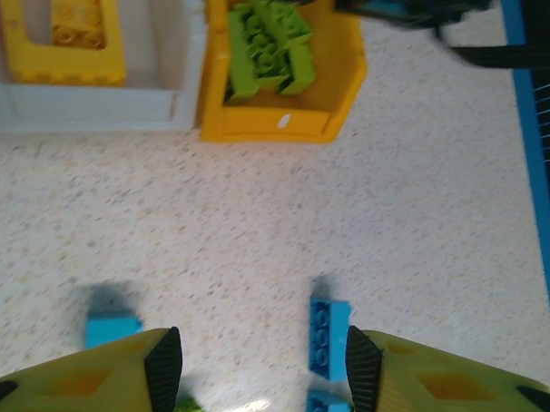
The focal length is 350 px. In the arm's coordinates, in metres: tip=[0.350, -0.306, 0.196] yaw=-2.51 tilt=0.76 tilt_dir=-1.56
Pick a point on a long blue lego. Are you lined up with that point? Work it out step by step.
Long blue lego: pixel (329, 338)
Where the gripper would land if it went straight down: (143, 293)
Error right in the picture ~ 0.142 m
Error up in the picture ~ -0.040 m
Picture right, in the arm's axes = (cos(yaw), sin(yaw)) = (cos(-2.51), sin(-2.51)) = (-0.807, -0.590)
Picture up, in the arm's axes = (-sin(yaw), cos(yaw)) = (0.590, -0.807)
Move = error right * picture right + error up * picture up = 0.142 * (-0.807, -0.590) + (-0.040) * (0.590, -0.807) = (-0.138, -0.051) m
Target = tip + move = (0.350, -0.306) + (-0.138, -0.051) = (0.212, -0.357) m
Distance to move = sqrt((-0.138)**2 + (-0.051)**2) = 0.147 m
Lined up (within 0.02 m)? 0.147 >= 0.02, so no
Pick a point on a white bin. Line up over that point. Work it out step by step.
White bin: pixel (87, 102)
Where the gripper would land if it went straight down: (143, 293)
Error right in the picture ~ -0.045 m
Error up in the picture ~ 0.117 m
Picture right, in the arm's axes = (cos(yaw), sin(yaw)) = (cos(-2.51), sin(-2.51)) = (-0.807, -0.590)
Picture up, in the arm's axes = (-sin(yaw), cos(yaw)) = (0.590, -0.807)
Move = error right * picture right + error up * picture up = -0.045 * (-0.807, -0.590) + 0.117 * (0.590, -0.807) = (0.105, -0.068) m
Target = tip + move = (0.350, -0.306) + (0.105, -0.068) = (0.455, -0.374) m
Distance to move = sqrt(0.105**2 + (-0.068)**2) = 0.125 m
Already lined up (within 0.02 m)? 0.125 >= 0.02, so no
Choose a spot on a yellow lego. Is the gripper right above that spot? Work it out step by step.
Yellow lego: pixel (78, 32)
Where the gripper would land if it went straight down: (143, 293)
Error right in the picture ~ -0.054 m
Error up in the picture ~ 0.171 m
Picture right, in the arm's axes = (cos(yaw), sin(yaw)) = (cos(-2.51), sin(-2.51)) = (-0.807, -0.590)
Picture up, in the arm's axes = (-sin(yaw), cos(yaw)) = (0.590, -0.807)
Move = error right * picture right + error up * picture up = -0.054 * (-0.807, -0.590) + 0.171 * (0.590, -0.807) = (0.144, -0.106) m
Target = tip + move = (0.350, -0.306) + (0.144, -0.106) = (0.494, -0.412) m
Distance to move = sqrt(0.144**2 + (-0.106)**2) = 0.179 m
Lined up (within 0.02 m)? 0.179 >= 0.02, so no
